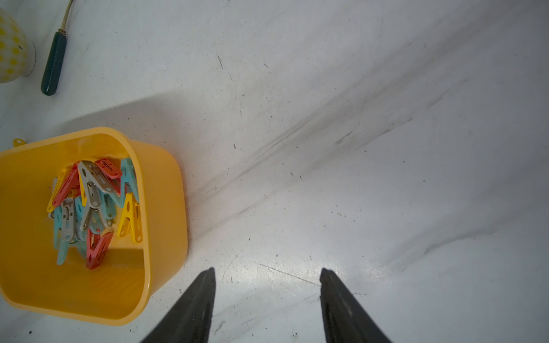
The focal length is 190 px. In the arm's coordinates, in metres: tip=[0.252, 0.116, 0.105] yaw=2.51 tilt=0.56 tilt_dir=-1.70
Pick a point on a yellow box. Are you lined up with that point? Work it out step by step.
Yellow box: at (105, 294)
Going straight down, the gripper lands at: (298, 231)
Error right in the picture ≈ -0.206 m
Error up in the picture ≈ -0.074 m
Picture right, in the arm's axes = (cos(yaw), sin(yaw)) = (cos(2.51), sin(2.51)) = (-0.807, 0.590)
Picture up, in the arm's axes = (-sin(yaw), cos(yaw)) = (-0.590, -0.807)
Move = error right × picture right + error up × picture up = -0.206 × (-0.807, 0.590) + (-0.074) × (-0.590, -0.807) = (0.210, -0.062) m
Target = tip + move = (0.252, 0.116) + (0.210, -0.062) = (0.462, 0.054) m
Length of the move = √(0.210² + (-0.062)²) = 0.219 m
Lined up (within 0.02 m)? 0.219 ≥ 0.02, so no
